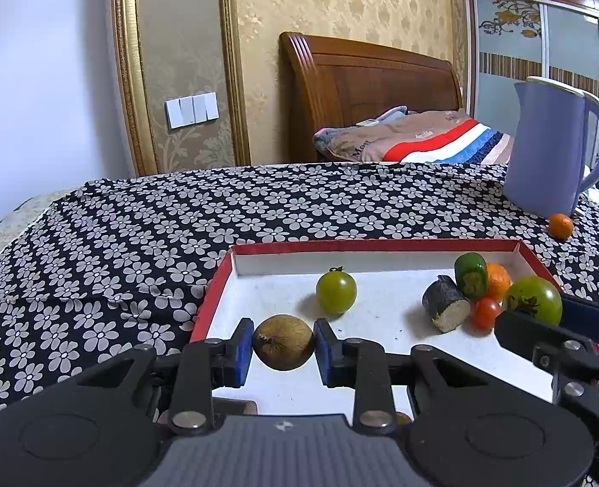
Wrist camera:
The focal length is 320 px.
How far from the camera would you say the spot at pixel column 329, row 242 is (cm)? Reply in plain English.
From the viewpoint of this photo, the spot at pixel column 329, row 242 is 29.7 centimeters away.

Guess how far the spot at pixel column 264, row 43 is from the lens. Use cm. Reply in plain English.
The range from the camera to the spot at pixel column 264, row 43 is 102.1 centimeters.

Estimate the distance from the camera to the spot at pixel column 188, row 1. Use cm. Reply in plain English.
From the viewpoint of this photo, the spot at pixel column 188, row 1 is 73.1 centimeters away.

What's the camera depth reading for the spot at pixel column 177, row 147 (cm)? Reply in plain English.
The camera sees the spot at pixel column 177, row 147 at a depth of 90.8 centimeters.

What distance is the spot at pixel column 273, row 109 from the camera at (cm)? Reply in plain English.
From where the picture was taken, the spot at pixel column 273, row 109 is about 116.2 centimeters away.

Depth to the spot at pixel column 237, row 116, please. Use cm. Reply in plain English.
Relative to the camera, the spot at pixel column 237, row 116 sits at a depth of 101.6 centimeters.

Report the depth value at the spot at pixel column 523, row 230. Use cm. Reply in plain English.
The camera sees the spot at pixel column 523, row 230 at a depth of 38.6 centimeters.

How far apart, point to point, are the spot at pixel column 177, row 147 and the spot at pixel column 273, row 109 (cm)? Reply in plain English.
Going straight from the spot at pixel column 177, row 147 to the spot at pixel column 273, row 109 covers 44.0 centimeters.

